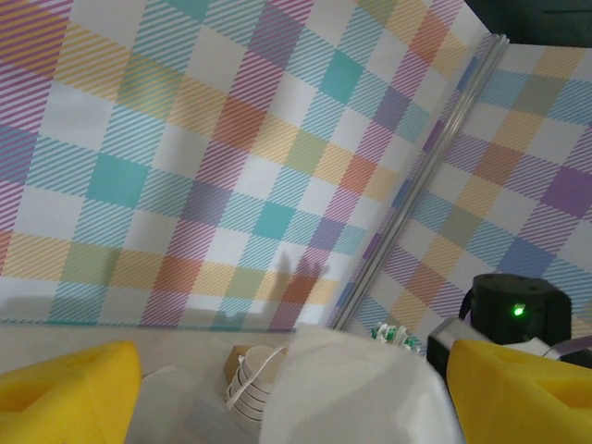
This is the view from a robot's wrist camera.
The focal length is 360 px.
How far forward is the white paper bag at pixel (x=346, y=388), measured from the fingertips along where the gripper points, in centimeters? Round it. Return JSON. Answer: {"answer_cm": 8}
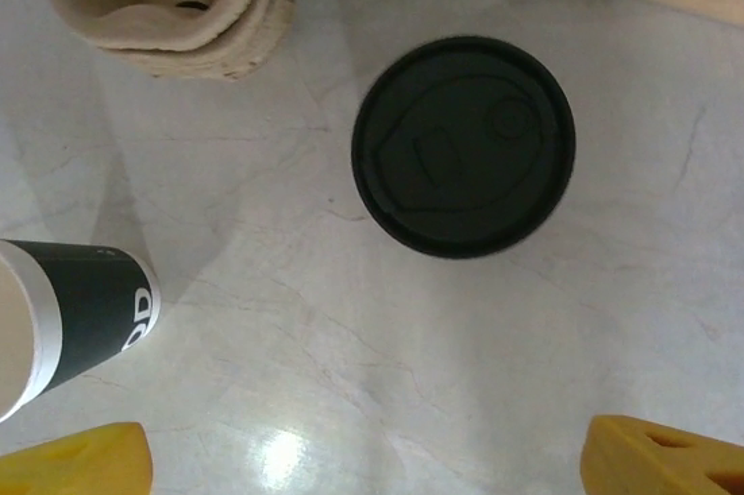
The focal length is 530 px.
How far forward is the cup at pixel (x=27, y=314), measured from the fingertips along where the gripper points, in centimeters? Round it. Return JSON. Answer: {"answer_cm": 12}
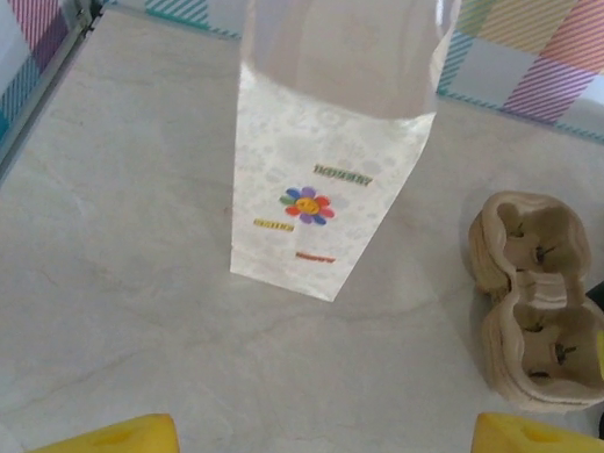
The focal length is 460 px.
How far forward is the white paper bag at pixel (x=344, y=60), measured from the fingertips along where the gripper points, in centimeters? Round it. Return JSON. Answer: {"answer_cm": 22}
